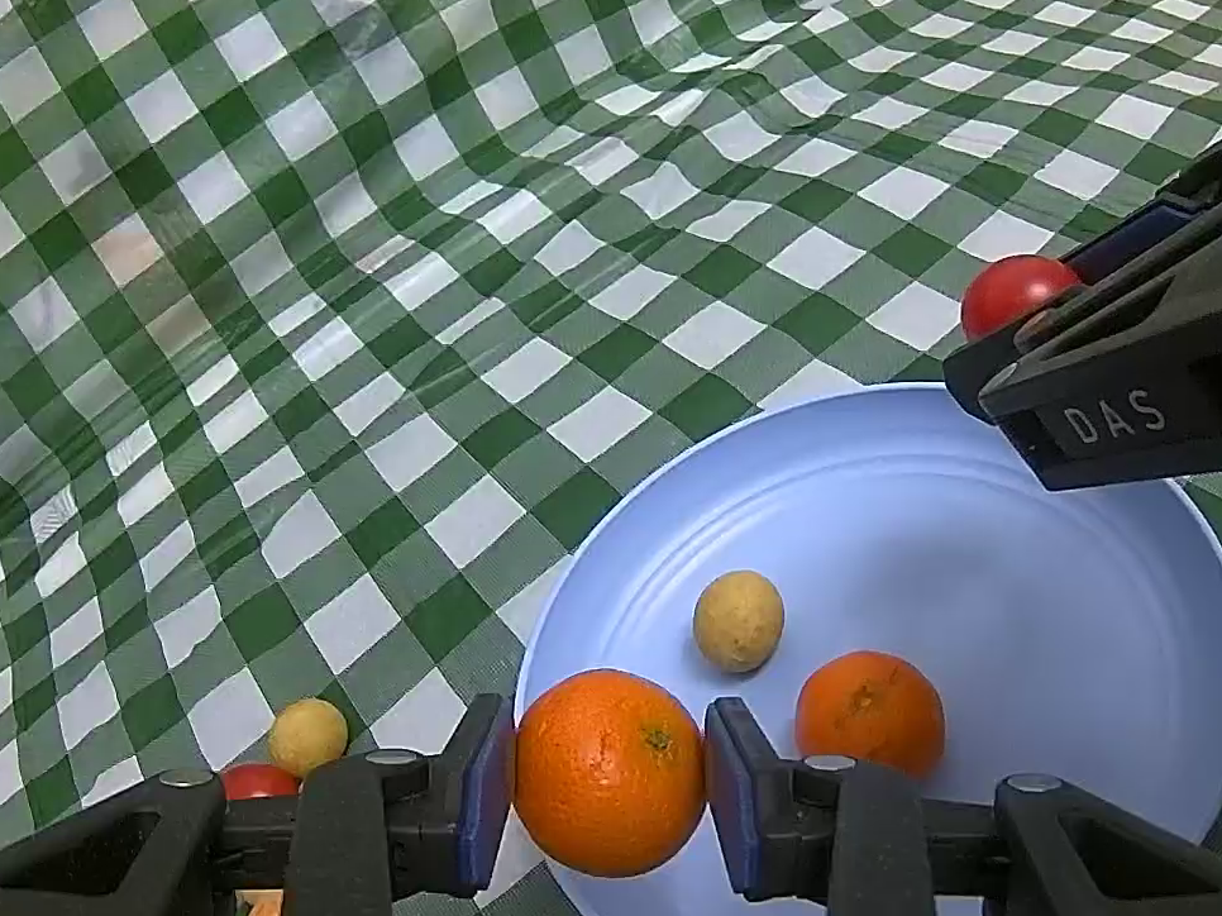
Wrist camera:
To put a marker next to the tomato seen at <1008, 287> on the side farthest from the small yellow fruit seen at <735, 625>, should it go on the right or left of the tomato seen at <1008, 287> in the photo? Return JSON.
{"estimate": "right"}
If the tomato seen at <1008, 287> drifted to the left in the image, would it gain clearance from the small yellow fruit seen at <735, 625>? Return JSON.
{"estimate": "no"}
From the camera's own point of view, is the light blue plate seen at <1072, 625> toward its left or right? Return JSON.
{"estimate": "right"}
